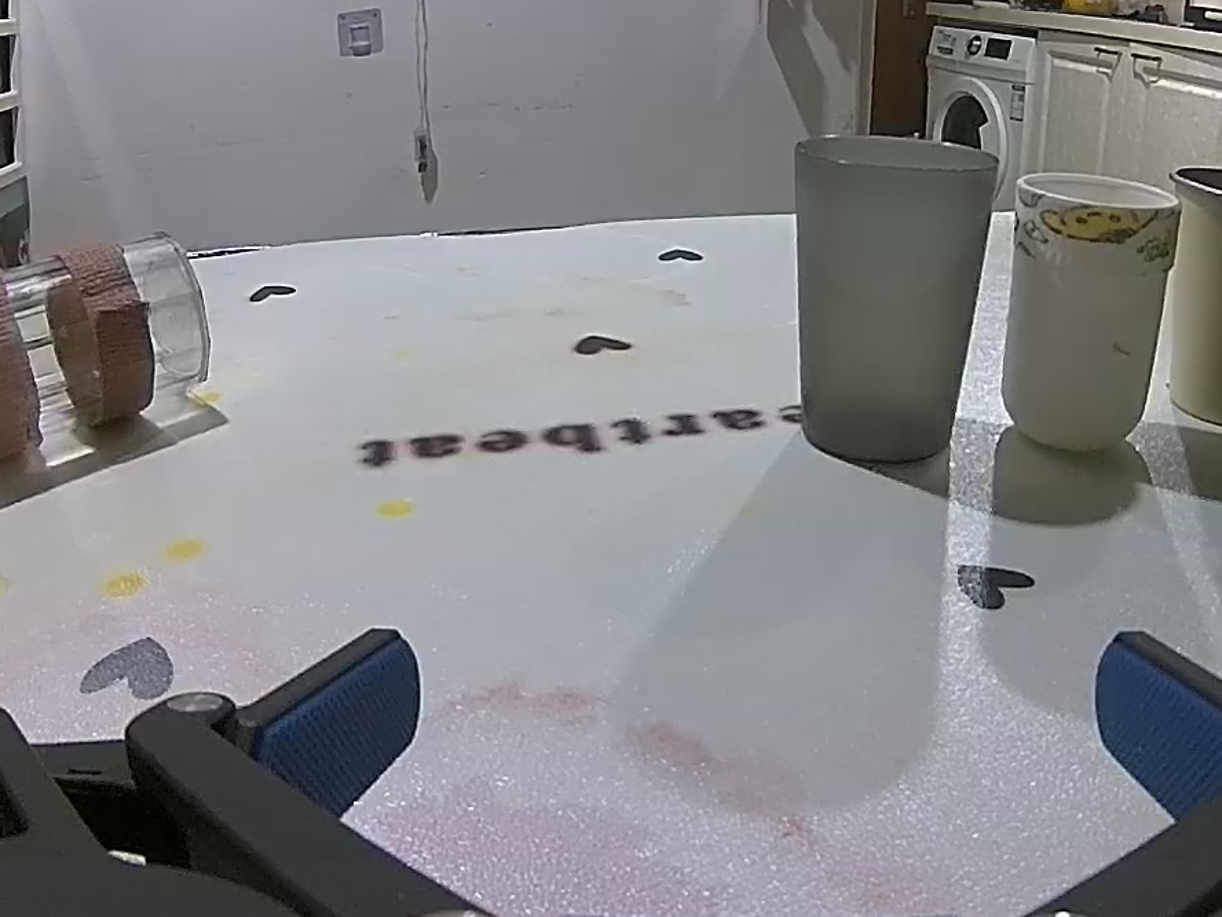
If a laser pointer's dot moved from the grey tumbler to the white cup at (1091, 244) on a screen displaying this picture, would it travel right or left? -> Right
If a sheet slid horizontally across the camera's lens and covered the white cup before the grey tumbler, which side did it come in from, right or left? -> Right
